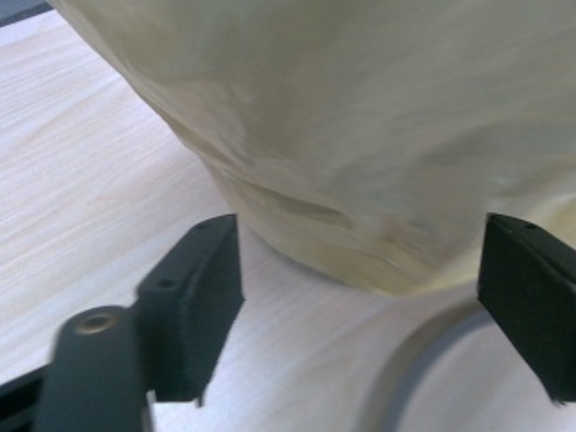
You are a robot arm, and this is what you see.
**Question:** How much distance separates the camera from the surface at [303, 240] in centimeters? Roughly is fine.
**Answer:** 19 cm

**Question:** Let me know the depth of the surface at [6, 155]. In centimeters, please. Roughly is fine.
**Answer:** 26 cm

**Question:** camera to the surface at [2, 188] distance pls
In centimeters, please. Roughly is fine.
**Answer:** 25 cm

